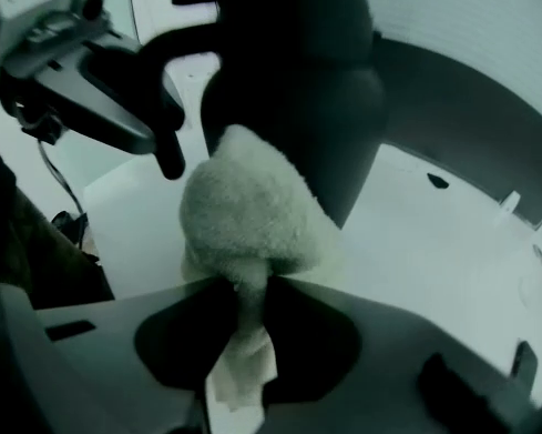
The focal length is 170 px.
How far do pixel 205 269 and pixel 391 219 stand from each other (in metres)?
0.266

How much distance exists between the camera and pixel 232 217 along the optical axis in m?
0.085

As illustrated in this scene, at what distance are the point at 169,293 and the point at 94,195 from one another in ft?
1.281

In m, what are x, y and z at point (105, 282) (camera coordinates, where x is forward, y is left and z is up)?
(0.149, 0.204, -0.092)

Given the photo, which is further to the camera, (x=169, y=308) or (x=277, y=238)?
(x=277, y=238)

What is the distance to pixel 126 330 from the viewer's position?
0.037 m

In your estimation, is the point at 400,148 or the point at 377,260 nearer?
the point at 377,260

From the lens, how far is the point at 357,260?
0.647 ft

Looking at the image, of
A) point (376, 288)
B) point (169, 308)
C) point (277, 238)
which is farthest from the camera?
point (376, 288)

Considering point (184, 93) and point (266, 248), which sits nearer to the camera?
point (266, 248)

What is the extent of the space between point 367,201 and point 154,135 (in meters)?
0.294

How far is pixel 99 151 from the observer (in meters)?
0.848

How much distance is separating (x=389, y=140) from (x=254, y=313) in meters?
0.515

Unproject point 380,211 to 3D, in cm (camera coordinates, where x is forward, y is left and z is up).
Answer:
(24.5, -17.3, 0.5)

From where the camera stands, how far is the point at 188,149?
0.382 meters

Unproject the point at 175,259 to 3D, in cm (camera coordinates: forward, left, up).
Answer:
(18.4, 11.4, -5.4)

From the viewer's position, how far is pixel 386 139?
0.391 meters

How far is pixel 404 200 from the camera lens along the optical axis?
262mm

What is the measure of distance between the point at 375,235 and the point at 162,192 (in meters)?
0.349

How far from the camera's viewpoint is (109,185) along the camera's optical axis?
0.273 meters

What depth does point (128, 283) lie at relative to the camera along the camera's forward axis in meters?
0.155

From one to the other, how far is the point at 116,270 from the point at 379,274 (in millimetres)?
326

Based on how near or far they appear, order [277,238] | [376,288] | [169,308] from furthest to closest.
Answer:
[376,288] > [277,238] > [169,308]
